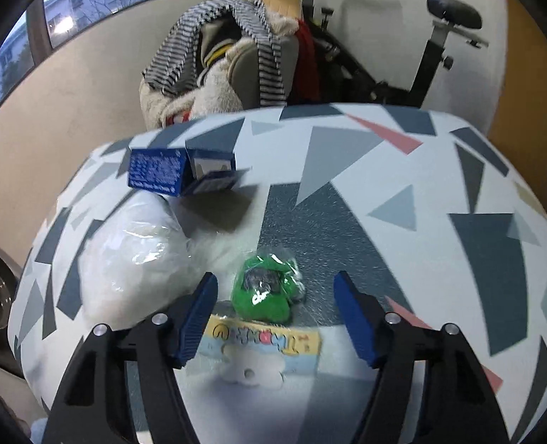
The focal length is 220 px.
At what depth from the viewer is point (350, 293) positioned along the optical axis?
0.298 feet

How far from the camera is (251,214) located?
20.1 centimetres

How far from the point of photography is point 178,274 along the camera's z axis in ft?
0.40

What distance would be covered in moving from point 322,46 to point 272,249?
0.94 meters

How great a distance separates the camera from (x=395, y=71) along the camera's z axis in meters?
0.74

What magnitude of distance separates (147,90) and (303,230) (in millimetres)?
852

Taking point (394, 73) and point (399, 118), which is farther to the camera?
point (394, 73)

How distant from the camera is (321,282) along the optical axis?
0.15 m

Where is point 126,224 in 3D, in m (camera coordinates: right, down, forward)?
(-0.102, 0.002, 0.127)

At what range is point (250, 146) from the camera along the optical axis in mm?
281

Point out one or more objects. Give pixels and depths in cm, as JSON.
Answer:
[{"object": "blue box", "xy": [159, 172], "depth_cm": 16.5}, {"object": "white plastic bag", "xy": [131, 264], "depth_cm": 11.0}]

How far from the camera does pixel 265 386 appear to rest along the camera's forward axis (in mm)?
109

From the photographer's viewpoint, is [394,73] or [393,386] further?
[394,73]

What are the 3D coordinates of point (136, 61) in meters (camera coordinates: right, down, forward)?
(-0.606, -0.708, 0.618)

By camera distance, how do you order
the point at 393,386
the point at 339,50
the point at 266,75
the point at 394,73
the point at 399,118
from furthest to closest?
the point at 394,73
the point at 339,50
the point at 266,75
the point at 399,118
the point at 393,386

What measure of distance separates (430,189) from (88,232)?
44.0 centimetres

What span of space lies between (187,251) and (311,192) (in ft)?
0.42

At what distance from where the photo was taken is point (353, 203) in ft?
0.62
